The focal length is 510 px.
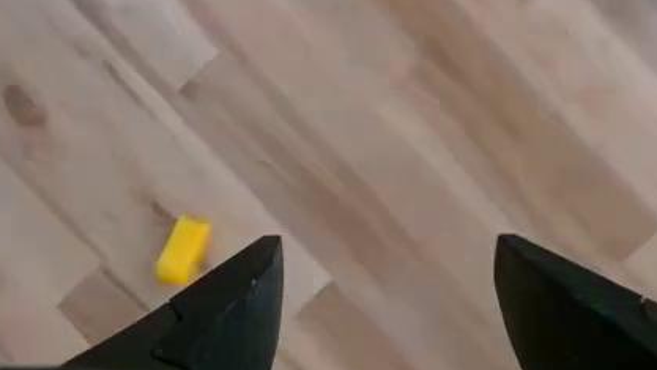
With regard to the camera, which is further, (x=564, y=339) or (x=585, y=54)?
(x=585, y=54)

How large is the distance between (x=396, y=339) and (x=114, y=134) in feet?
0.687

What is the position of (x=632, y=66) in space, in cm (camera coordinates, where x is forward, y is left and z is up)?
(29.9, -18.3, 7.1)

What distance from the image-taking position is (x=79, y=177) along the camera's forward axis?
12.32 inches

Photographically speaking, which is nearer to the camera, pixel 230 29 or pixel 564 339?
pixel 564 339

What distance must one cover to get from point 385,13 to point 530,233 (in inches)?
6.23

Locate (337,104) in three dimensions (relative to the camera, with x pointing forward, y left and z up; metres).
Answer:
(0.307, -0.006, 0.048)

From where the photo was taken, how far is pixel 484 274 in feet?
1.004

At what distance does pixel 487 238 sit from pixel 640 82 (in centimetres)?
13.2

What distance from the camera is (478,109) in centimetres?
30.3

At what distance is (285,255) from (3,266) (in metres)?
0.171

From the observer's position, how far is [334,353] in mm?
312

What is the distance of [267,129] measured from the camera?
308mm

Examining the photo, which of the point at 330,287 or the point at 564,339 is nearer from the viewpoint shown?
the point at 564,339

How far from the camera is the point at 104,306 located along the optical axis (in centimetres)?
31.4

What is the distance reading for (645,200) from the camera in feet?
0.987

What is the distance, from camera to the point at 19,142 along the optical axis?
31.4 cm

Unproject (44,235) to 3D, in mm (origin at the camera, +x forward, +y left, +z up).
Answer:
(314, 171, -30)

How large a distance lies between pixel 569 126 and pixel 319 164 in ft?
0.498

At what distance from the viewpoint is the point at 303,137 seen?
1.009 ft

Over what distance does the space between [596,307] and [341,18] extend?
0.263 metres
